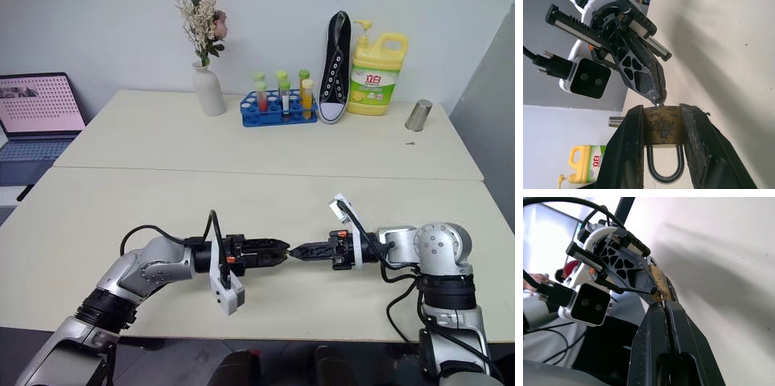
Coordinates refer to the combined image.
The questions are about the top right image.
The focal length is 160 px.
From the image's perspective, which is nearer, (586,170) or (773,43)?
(773,43)

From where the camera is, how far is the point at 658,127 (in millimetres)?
88

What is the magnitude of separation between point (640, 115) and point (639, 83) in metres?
0.033

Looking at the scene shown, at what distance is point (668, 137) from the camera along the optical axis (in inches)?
3.39

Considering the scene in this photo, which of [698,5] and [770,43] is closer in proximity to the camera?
[770,43]

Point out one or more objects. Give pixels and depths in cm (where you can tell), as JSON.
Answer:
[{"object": "small brass padlock", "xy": [661, 127], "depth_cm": 8.8}, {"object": "thin silver key", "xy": [659, 104]}]

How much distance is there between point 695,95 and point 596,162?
0.447m

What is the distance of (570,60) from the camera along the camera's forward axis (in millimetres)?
159

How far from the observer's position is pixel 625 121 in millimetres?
79

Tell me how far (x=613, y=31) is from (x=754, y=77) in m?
0.126

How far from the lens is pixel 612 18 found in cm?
13.1

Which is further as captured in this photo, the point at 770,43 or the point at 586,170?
the point at 586,170

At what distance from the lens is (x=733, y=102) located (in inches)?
5.87

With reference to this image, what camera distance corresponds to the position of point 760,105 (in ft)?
0.406

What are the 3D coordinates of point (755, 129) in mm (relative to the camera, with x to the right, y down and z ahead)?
(87, 28, 126)

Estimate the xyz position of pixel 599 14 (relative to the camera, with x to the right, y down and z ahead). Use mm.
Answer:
(-44, -73, 137)

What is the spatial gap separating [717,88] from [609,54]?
121 mm

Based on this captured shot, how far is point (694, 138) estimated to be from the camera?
2.75 inches
